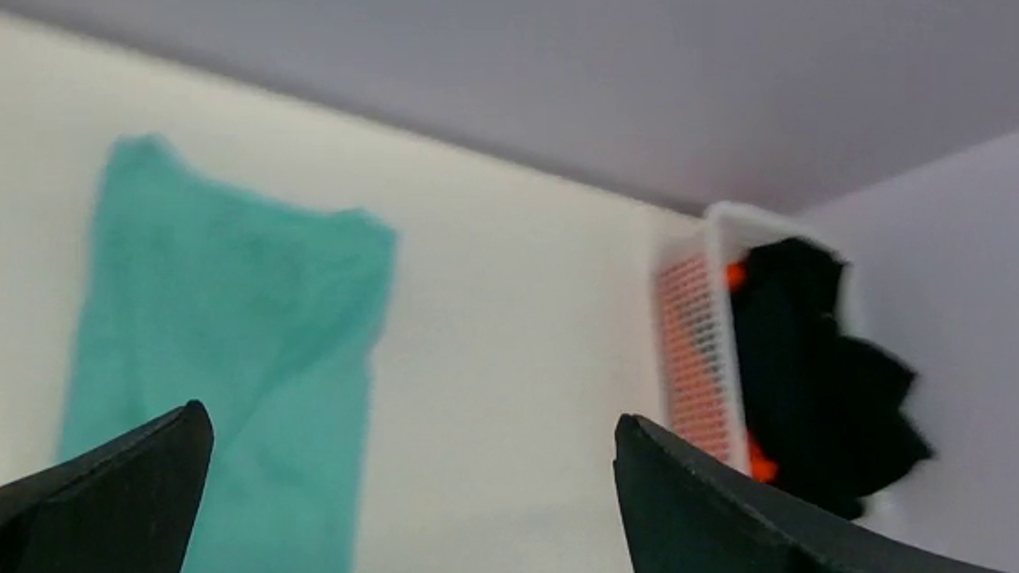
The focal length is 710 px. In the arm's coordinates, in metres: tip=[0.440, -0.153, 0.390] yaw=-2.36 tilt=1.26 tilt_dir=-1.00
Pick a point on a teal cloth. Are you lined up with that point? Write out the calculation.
Teal cloth: pixel (232, 300)
Going straight down, the gripper lands at: (110, 516)
Error right in the picture ≈ 0.061 m
Error up in the picture ≈ 0.158 m
Picture right, in the arm's axes = (cos(yaw), sin(yaw)) = (cos(-2.36), sin(-2.36)) = (-0.710, -0.704)
Picture up, in the arm's axes = (-sin(yaw), cos(yaw)) = (0.704, -0.710)
Move = error right × picture right + error up × picture up = 0.061 × (-0.710, -0.704) + 0.158 × (0.704, -0.710) = (0.068, -0.155) m
New position = tip + move = (0.440, -0.153) + (0.068, -0.155) = (0.508, -0.308) m
Distance to move = √(0.068² + (-0.155)²) = 0.169 m
Lined up (within 0.02 m)? 0.169 ≥ 0.02, so no
